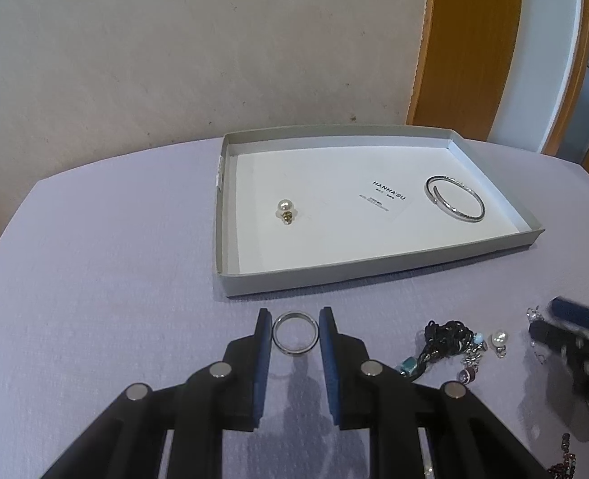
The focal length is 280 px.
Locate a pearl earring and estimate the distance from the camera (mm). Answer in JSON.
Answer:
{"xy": [285, 209], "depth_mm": 225}

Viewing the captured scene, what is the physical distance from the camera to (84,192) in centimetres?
27.1

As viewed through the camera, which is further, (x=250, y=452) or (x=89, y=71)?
(x=89, y=71)

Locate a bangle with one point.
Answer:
[455,199]

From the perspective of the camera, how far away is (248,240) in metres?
0.214

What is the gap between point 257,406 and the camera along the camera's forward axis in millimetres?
68

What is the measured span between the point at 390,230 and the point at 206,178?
0.615 feet

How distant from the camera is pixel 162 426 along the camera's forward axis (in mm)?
59

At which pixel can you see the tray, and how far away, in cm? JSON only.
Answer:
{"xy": [342, 273], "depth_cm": 17.5}

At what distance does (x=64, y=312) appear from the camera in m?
0.164

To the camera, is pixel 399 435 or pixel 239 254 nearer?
pixel 399 435

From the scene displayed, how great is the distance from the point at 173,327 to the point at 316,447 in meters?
0.117

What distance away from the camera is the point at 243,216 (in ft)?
0.764

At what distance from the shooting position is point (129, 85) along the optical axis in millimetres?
273

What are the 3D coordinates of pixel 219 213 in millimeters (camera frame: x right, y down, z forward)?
(-56, -20, 201)

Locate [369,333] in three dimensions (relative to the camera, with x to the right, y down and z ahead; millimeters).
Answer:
(47, 59, 164)

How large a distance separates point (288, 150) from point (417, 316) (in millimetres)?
224

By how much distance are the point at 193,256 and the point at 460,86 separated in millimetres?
407

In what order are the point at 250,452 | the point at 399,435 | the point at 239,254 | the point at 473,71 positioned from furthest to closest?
the point at 473,71
the point at 239,254
the point at 250,452
the point at 399,435

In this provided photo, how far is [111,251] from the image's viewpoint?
20.8 cm

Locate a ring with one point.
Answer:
(296, 333)
